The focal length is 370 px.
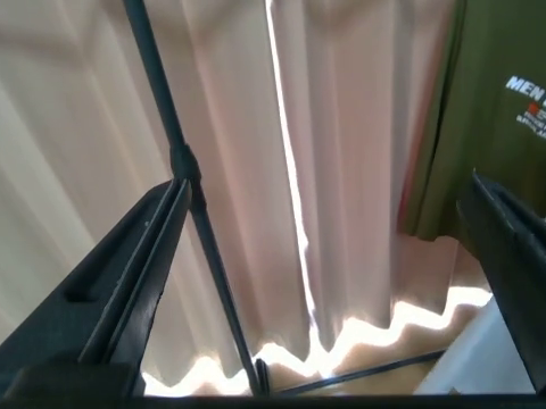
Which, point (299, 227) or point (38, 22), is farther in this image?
point (299, 227)

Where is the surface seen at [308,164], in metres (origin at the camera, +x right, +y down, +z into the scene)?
(0.063, -0.072, 0.663)

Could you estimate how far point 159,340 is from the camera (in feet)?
3.207

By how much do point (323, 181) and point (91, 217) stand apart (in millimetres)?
432

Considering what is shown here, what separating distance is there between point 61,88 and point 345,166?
0.509m

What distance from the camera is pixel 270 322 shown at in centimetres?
103.8

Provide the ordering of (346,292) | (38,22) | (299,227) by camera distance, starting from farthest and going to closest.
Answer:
1. (346,292)
2. (299,227)
3. (38,22)

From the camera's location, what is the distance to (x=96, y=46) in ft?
1.709

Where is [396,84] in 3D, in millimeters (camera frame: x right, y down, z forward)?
(210, -205, 622)

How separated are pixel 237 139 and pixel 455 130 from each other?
388 mm

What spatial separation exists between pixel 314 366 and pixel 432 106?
0.818 meters

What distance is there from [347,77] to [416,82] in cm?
14.4

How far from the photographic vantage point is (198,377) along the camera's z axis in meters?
1.121

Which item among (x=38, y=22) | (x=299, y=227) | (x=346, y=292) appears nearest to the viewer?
(x=38, y=22)

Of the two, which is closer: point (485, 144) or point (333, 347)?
point (485, 144)

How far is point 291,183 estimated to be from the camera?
69.7 centimetres

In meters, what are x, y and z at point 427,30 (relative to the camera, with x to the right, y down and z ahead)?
(0.261, -0.297, 0.612)

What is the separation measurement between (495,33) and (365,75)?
19.9cm

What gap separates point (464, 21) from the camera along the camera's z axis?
56.7 centimetres

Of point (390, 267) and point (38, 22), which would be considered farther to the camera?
point (390, 267)

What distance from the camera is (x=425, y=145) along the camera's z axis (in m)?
0.735

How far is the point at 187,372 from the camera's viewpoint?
111.9cm

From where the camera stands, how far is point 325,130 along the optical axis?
0.676 meters
